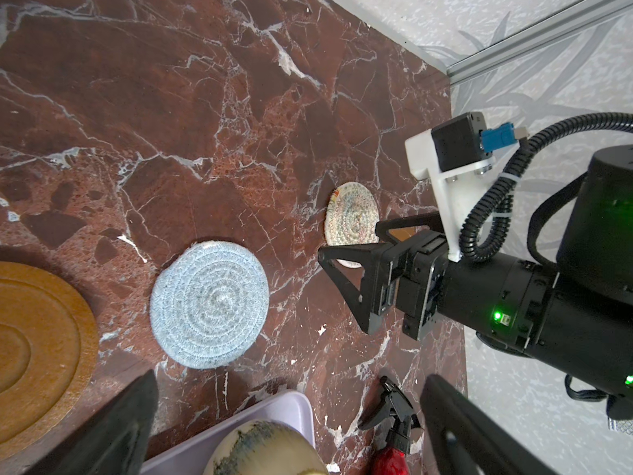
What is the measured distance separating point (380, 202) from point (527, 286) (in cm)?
25.1

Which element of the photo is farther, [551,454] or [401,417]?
[551,454]

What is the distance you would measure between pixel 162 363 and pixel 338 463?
26.2cm

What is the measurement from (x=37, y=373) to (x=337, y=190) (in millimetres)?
310

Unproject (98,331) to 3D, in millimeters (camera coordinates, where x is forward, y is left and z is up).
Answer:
(183, 158, -63)

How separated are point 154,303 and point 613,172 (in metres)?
0.280

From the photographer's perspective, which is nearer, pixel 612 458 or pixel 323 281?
pixel 323 281

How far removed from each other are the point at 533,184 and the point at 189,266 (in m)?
0.650

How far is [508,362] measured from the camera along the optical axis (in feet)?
2.063

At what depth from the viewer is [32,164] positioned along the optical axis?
0.526 feet

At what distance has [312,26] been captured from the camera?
33.6cm

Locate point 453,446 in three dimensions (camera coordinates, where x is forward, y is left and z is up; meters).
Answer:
(0.085, -0.039, -0.057)

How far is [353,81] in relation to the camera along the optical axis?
38.6 centimetres

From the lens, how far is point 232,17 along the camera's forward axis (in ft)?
0.861

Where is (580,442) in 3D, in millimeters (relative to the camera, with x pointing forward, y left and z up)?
(559, -479, -351)

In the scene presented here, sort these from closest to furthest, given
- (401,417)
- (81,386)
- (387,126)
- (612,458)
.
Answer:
1. (81,386)
2. (401,417)
3. (387,126)
4. (612,458)

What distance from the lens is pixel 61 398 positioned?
160 mm

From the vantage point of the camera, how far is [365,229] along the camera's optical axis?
0.386 meters

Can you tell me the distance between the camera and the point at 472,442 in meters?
0.074

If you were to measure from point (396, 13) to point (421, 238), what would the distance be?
43.2cm

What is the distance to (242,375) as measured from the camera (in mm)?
261

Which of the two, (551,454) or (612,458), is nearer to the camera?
(612,458)

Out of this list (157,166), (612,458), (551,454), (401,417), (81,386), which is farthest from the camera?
(551,454)
